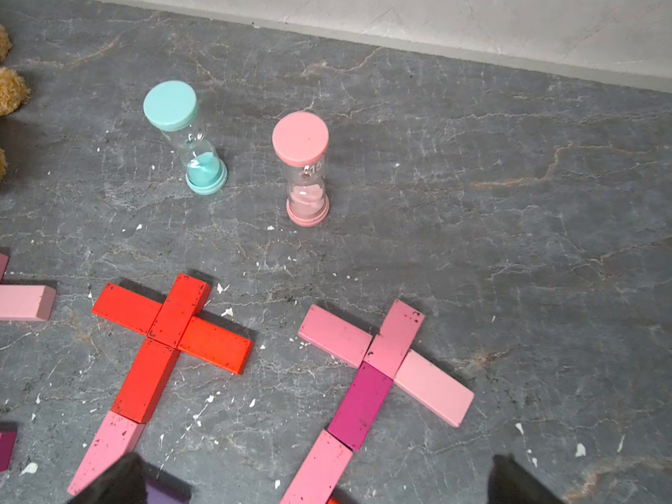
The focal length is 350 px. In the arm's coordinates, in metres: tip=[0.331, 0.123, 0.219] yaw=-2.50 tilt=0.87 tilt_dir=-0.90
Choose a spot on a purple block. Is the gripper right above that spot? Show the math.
Purple block: pixel (358, 410)
Spot straight below the gripper: (329, 445)
Error right in the picture ≈ 0.024 m
Error up in the picture ≈ 0.023 m
Picture right, in the arm's axes = (cos(yaw), sin(yaw)) = (cos(-2.50), sin(-2.50)) = (-0.801, -0.598)
Picture up, in the arm's axes = (-sin(yaw), cos(yaw)) = (0.598, -0.801)
Move = error right × picture right + error up × picture up = 0.024 × (-0.801, -0.598) + 0.023 × (0.598, -0.801) = (-0.005, -0.033) m
Goal = tip + move = (0.331, 0.123) + (-0.005, -0.033) = (0.326, 0.090) m
Distance to move = √((-0.005)² + (-0.033)²) = 0.033 m
Lined up (within 0.02 m)? 0.033 ≥ 0.02, so no
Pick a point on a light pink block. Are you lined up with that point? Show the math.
Light pink block: pixel (11, 303)
Spot straight below the gripper: (329, 445)
Error right in the picture ≈ -0.294 m
Error up in the picture ≈ 0.106 m
Picture right, in the arm's axes = (cos(yaw), sin(yaw)) = (cos(-2.50), sin(-2.50)) = (-0.801, -0.598)
Picture up, in the arm's axes = (-sin(yaw), cos(yaw)) = (0.598, -0.801)
Move = error right × picture right + error up × picture up = -0.294 × (-0.801, -0.598) + 0.106 × (0.598, -0.801) = (0.299, 0.091) m
Goal = tip + move = (0.331, 0.123) + (0.299, 0.091) = (0.630, 0.214) m
Distance to move = √(0.299² + 0.091²) = 0.313 m
Lined up (within 0.02 m)? 0.313 ≥ 0.02, so no
